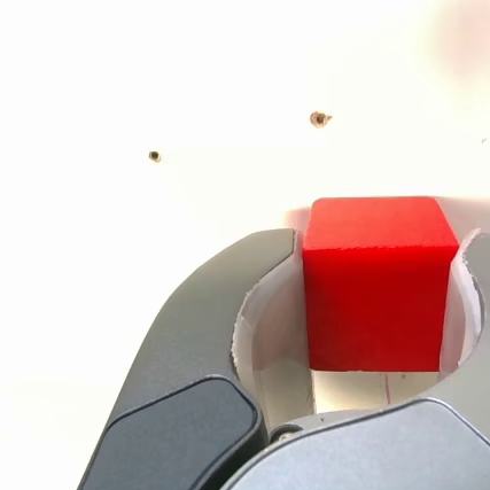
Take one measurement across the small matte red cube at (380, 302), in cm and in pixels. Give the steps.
Real size ~ 5.3 cm
Opposite edges: (380, 197), (380, 371)
Size in pixels = 371 - 197 = 174 px
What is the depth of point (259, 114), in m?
0.140
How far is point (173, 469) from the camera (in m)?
0.062
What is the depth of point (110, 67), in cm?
13.9
